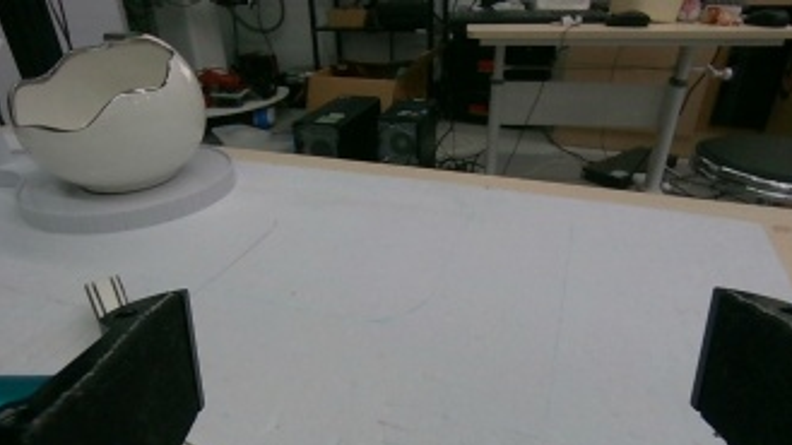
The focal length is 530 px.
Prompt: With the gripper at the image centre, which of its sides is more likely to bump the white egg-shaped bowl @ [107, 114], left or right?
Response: Left.

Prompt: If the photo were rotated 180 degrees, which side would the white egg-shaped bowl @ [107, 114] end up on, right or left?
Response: Right.

